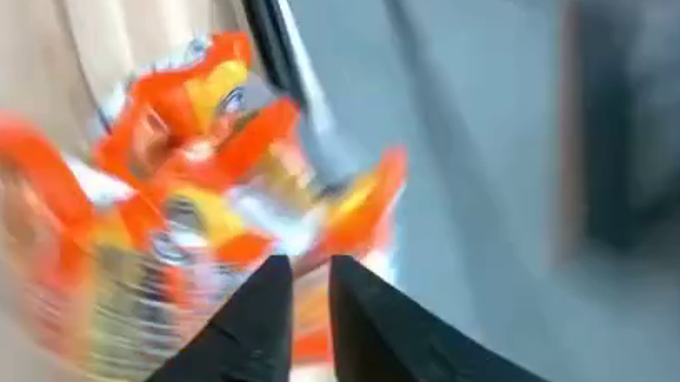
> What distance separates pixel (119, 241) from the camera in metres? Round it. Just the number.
0.18
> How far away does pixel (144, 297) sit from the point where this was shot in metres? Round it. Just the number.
0.18
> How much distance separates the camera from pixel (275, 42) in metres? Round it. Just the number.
0.40
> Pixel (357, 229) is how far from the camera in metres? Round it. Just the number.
0.26
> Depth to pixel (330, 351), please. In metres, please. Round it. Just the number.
0.21
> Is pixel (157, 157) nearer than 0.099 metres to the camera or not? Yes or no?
No
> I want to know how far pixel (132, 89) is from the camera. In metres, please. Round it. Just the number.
0.22
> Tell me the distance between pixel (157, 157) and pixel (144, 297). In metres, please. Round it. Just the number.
0.06
